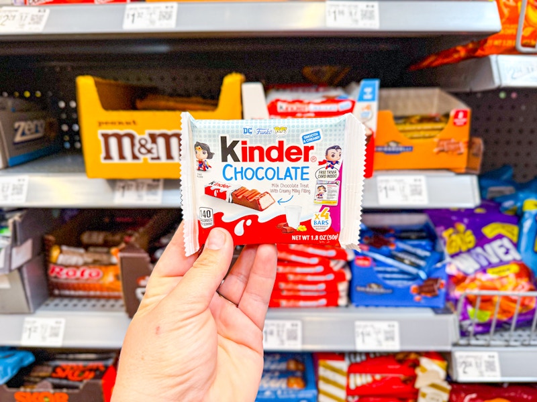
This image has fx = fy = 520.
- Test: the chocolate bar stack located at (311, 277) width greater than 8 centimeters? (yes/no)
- yes
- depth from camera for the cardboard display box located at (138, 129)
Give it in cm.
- 65.5 centimeters
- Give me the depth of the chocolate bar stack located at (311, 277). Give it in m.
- 0.741 meters
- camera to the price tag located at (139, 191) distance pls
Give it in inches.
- 27.2 inches
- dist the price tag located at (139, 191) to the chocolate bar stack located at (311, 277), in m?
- 0.269 meters
